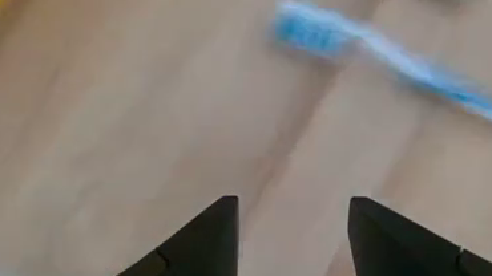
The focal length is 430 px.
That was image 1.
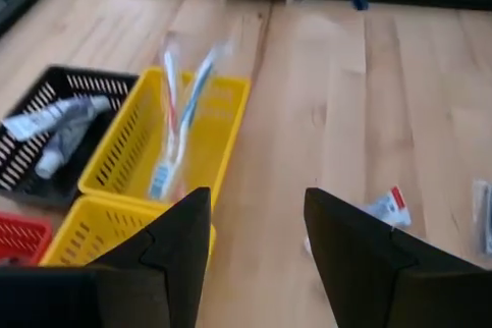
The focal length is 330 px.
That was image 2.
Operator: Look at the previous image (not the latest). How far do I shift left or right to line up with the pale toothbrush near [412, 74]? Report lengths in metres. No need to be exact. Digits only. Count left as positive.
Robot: -0.07
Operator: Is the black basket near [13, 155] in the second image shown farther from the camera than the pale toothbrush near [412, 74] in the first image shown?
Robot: Yes
